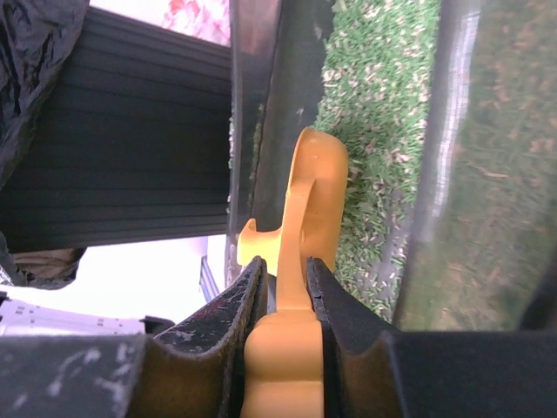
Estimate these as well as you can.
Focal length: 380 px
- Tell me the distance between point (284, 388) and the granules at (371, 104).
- They're about 223 millimetres apart.
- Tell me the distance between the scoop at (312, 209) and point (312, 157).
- They're about 28 millimetres apart.
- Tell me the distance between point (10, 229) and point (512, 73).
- They're about 308 millimetres apart.
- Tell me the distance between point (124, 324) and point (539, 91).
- They're about 622 millimetres apart.
